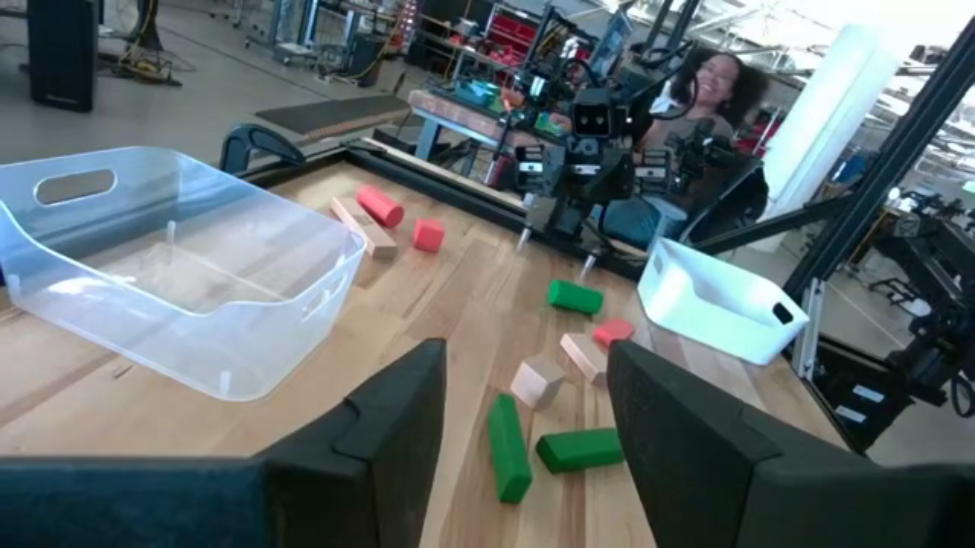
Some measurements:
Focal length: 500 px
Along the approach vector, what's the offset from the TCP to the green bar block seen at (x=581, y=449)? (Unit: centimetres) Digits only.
20.2
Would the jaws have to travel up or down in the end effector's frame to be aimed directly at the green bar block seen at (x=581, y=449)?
down
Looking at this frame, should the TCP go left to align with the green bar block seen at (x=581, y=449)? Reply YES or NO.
NO
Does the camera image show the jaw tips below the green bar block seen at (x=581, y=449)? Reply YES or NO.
NO
